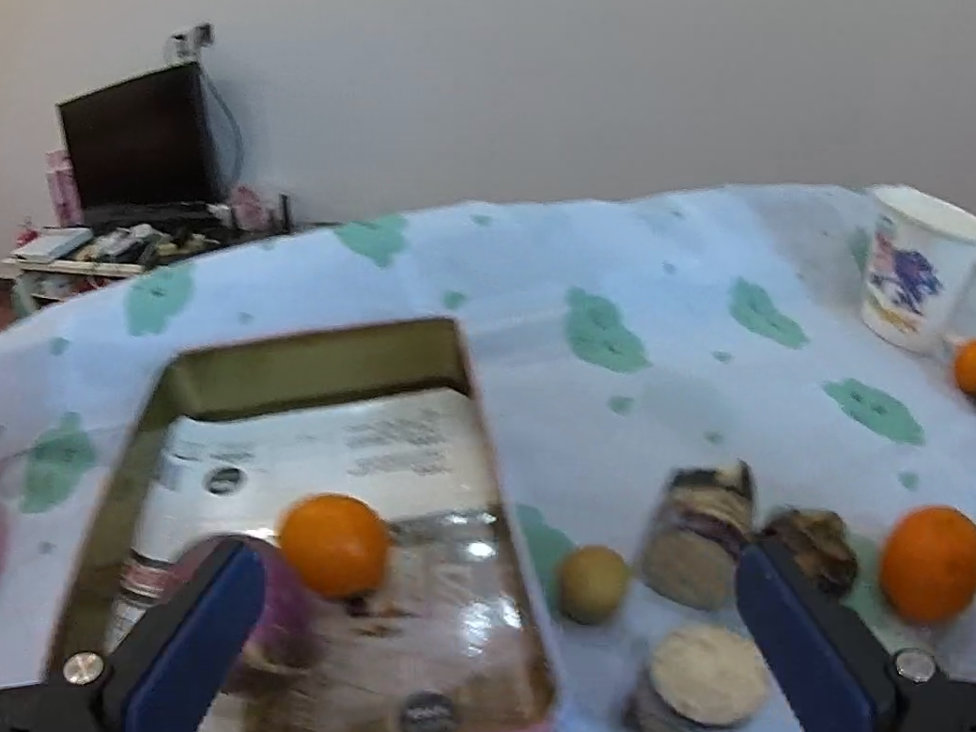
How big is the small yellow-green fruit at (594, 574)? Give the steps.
True size ≈ 2.8 cm
Endpoints: (572, 620), (609, 547)
Apparent size = √((609 − 572)² + (620 − 547)²) = 82 px
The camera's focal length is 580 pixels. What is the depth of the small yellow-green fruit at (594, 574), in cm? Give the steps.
Depth = focal length × true size / apparent size = 580 × 2.8 / 82 = 19.8 cm
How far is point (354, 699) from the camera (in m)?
0.160
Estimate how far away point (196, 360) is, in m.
0.259
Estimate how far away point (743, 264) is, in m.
0.374
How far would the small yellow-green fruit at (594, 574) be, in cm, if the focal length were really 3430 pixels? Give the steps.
Depth = focal length × true size / apparent size = 3430 × 2.8 / 82 = 117.1 cm
